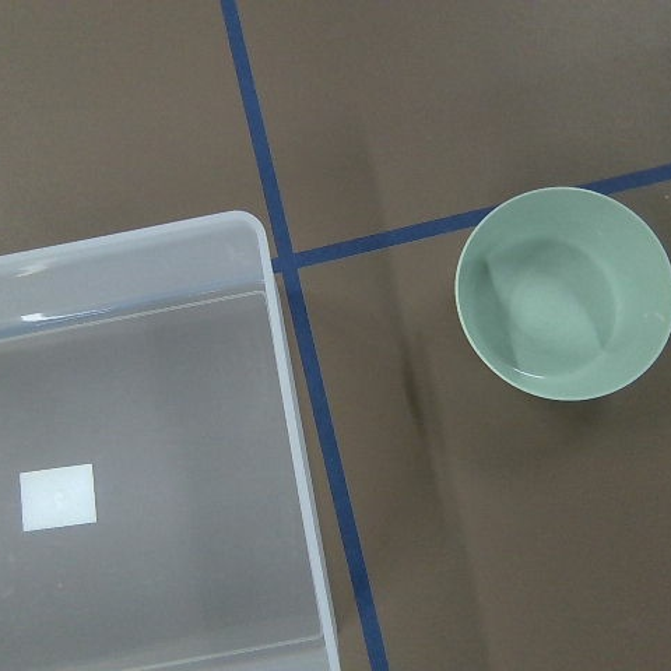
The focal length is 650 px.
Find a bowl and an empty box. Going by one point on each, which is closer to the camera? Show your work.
Bowl: pixel (568, 294), depth ≈ 40.3 cm
Empty box: pixel (269, 280), depth ≈ 31.4 cm
Compare the depths: 31.4 < 40.3
Answer: empty box
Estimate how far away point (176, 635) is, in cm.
38.1
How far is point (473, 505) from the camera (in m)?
0.388
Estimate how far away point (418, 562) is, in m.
0.384
